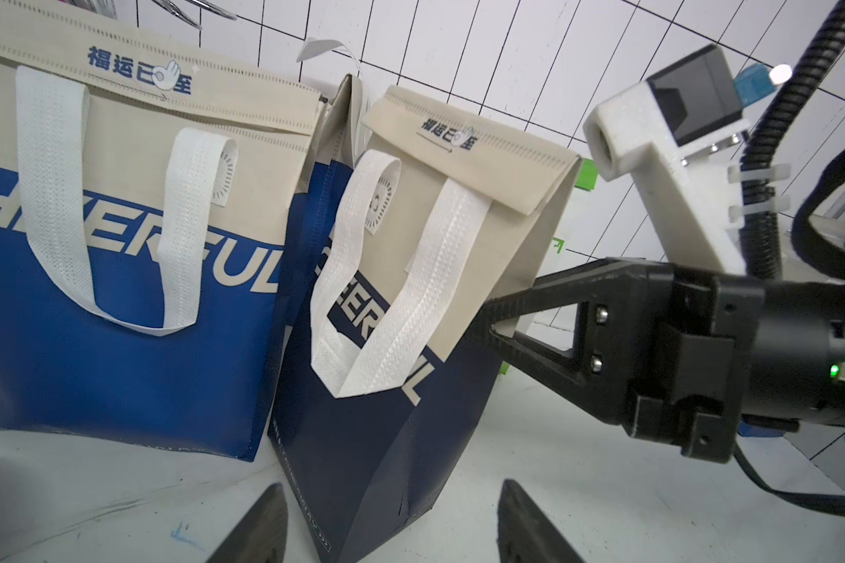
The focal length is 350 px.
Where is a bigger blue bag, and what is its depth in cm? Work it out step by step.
Position in the image: (82, 336)
Endpoints: (73, 433), (124, 24)
Size in pixels = √((124 - 73)² + (433 - 24)²) = 412 px
True size ≈ 22.4 cm
Depth = focal length × true size / size in pixels = 350 × 22.4 / 412 = 19.0 cm
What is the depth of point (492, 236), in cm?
14.7
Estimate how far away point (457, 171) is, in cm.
15.8
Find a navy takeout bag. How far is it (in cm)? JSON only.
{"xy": [377, 417], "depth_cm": 18.6}
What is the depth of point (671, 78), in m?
0.134
